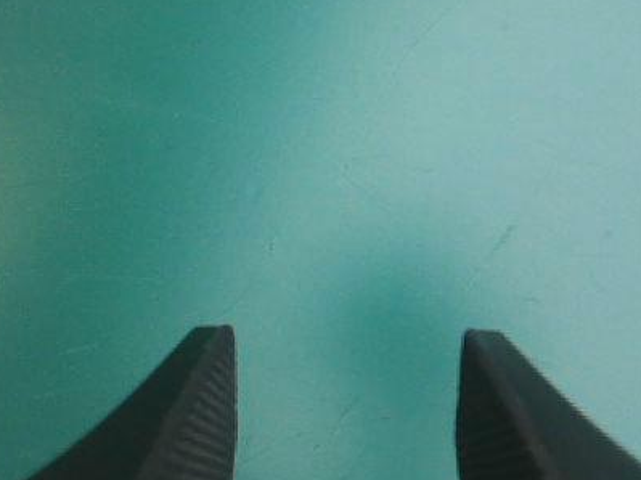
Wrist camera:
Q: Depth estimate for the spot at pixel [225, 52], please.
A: It's 312 mm away.
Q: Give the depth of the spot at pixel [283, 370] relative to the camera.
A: I'd estimate 306 mm.
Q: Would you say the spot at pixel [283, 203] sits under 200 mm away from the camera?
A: No
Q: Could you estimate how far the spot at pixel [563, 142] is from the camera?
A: Estimated at 299 mm.
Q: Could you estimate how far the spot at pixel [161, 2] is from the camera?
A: 315 mm from the camera.
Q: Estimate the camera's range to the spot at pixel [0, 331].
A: The spot at pixel [0, 331] sits about 317 mm away.
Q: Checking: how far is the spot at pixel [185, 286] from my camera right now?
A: 311 mm, roughly.
